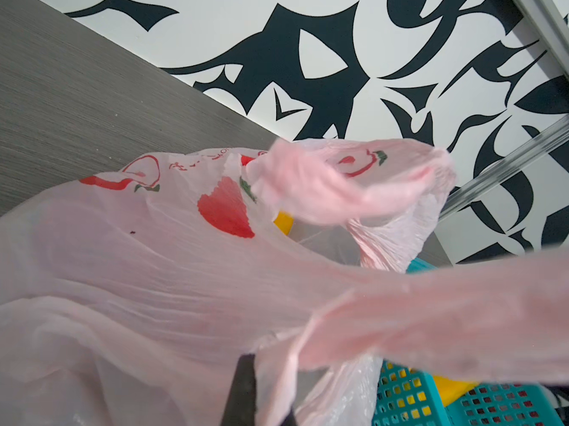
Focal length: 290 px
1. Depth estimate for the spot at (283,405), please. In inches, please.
Roughly 2.7 in
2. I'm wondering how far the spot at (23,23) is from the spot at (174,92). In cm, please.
Roughly 20.0 cm
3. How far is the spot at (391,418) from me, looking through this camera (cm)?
Roughly 29.5 cm
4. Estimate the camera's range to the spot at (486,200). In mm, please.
Roughly 849 mm
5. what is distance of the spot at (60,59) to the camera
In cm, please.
Roughly 33.7 cm
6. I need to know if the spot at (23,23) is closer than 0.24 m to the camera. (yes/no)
No
